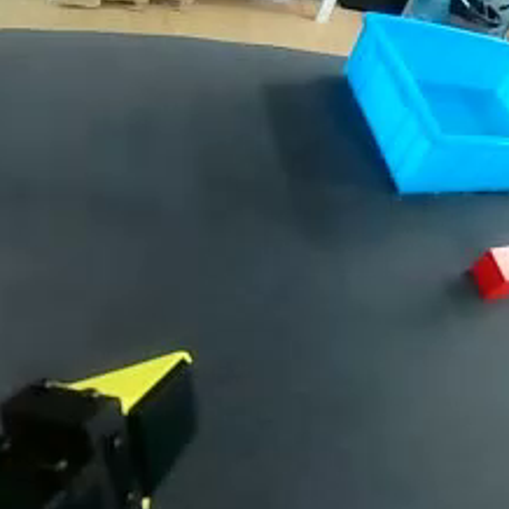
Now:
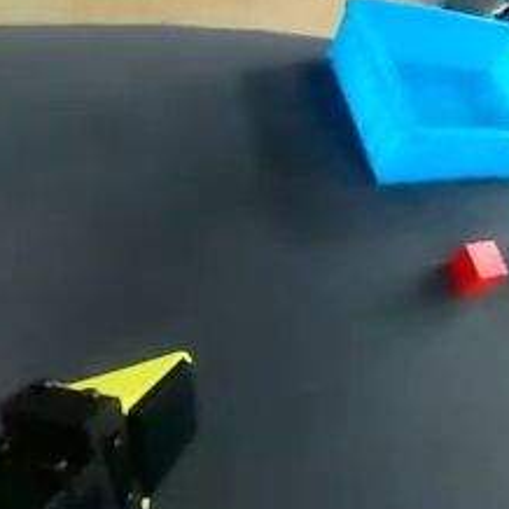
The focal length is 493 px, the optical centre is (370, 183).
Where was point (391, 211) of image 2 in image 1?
[406, 219]
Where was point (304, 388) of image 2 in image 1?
[337, 391]
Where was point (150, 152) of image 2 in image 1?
[172, 157]
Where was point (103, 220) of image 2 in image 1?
[126, 221]
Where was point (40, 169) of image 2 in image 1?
[59, 168]
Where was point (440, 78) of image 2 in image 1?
[449, 95]
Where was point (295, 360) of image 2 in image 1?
[327, 363]
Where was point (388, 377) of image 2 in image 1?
[420, 379]
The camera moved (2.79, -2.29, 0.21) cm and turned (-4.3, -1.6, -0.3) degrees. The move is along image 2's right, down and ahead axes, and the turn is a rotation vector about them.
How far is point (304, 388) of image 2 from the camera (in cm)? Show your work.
Match in image 1: (337, 391)
Lens distortion: too large to triangulate
Estimated depth ≈ 27.8 cm
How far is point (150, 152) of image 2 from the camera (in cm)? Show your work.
Match in image 1: (172, 157)
Lens distortion: too large to triangulate
Estimated depth ≈ 33.5 cm
